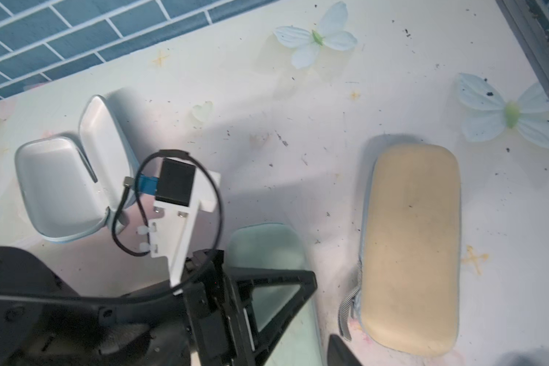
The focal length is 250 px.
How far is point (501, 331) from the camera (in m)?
0.218
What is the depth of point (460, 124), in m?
0.276
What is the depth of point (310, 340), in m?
0.251
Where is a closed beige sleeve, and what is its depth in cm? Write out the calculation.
Location: (411, 243)
Endpoints: (393, 349), (438, 145)
Span in pixels = √((438 − 393)² + (349 − 145)²) = 209 px
Actual span ≈ 17.6 cm
Depth = focal length × actual span / span in pixels = 250 × 17.6 / 209 = 21.1 cm
